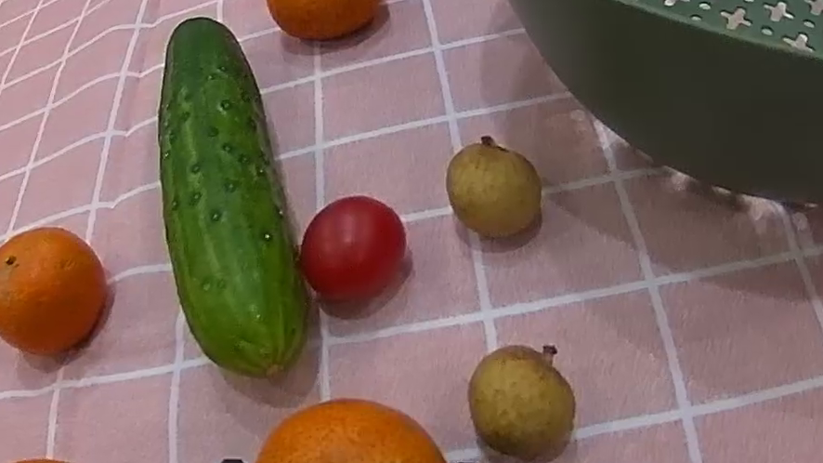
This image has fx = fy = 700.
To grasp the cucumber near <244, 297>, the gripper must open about 3.6 centimeters.
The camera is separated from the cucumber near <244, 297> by 17.8 centimeters.
